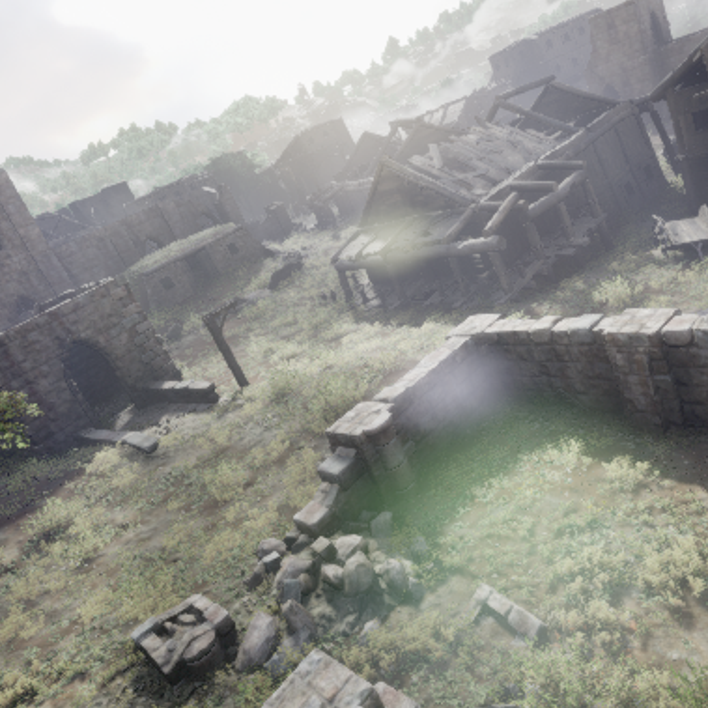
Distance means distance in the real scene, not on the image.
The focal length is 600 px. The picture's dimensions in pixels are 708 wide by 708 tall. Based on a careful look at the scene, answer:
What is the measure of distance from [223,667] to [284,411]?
9476 mm

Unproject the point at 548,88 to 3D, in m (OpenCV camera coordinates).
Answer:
(11.92, -16.28, 34.26)

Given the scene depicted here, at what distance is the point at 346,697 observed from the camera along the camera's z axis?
7.59 metres

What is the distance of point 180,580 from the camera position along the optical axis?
47.1 feet

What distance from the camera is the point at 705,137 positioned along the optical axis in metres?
25.1

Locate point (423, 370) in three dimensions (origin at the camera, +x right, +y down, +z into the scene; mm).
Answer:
(1854, 389, 15541)

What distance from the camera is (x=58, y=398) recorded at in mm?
24336

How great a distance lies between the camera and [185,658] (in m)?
11.3

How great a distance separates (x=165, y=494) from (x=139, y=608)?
453 cm

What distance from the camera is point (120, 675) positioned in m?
12.1

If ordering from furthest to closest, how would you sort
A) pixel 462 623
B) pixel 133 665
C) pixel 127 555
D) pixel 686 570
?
pixel 127 555 > pixel 133 665 > pixel 462 623 > pixel 686 570

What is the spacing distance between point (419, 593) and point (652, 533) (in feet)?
14.1

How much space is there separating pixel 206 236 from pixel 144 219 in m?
8.07

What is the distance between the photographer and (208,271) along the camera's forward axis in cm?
4317

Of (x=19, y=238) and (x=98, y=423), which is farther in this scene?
(x=19, y=238)

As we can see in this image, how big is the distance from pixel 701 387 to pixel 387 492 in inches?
289

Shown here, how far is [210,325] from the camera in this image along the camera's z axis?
77.9 feet

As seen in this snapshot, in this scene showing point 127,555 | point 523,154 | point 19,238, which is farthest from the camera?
point 19,238

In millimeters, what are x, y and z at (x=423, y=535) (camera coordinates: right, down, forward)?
(1496, 3711, 12706)

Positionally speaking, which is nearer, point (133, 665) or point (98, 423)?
point (133, 665)

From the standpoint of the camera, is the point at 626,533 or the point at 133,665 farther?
the point at 133,665

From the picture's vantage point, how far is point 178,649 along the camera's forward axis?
11.5 m

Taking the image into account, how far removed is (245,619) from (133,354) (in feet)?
53.9
